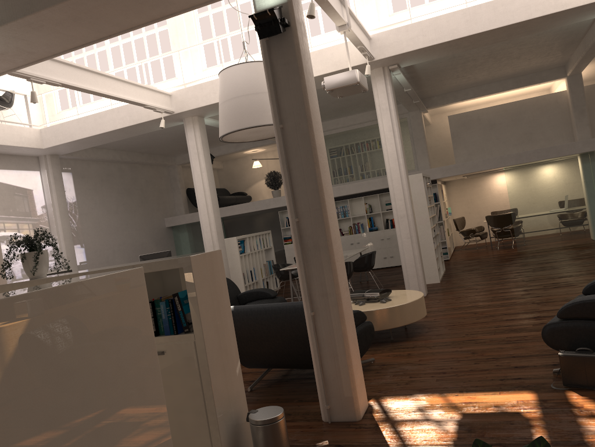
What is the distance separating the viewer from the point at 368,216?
1760 cm

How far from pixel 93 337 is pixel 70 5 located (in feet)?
15.2

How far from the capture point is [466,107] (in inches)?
795

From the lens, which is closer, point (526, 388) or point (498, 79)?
point (526, 388)

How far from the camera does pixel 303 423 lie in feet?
17.3

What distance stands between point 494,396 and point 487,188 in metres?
16.3

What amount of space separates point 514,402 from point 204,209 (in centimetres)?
912

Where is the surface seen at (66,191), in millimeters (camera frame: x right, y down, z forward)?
(-6796, -949, 15161)

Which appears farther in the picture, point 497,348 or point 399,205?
point 399,205

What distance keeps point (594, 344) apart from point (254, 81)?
601cm

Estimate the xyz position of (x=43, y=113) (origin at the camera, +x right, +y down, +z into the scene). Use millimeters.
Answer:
(-7253, -3125, 14701)

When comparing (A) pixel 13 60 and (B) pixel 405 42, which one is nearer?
(A) pixel 13 60

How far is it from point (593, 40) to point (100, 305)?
12.7 m

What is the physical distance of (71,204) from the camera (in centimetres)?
1528

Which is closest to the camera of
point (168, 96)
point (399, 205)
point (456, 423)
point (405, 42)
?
point (456, 423)

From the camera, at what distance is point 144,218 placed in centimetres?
1842

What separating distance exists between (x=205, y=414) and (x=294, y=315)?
72.1 inches

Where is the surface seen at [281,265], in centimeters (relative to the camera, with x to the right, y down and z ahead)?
(-43, 114, 1397)

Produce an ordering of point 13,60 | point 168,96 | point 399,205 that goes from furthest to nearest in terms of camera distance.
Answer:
point 168,96
point 399,205
point 13,60

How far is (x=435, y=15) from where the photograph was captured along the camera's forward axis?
36.0ft

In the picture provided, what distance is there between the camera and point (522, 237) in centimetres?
1575

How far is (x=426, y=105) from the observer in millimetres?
16943

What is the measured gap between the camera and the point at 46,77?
846 centimetres
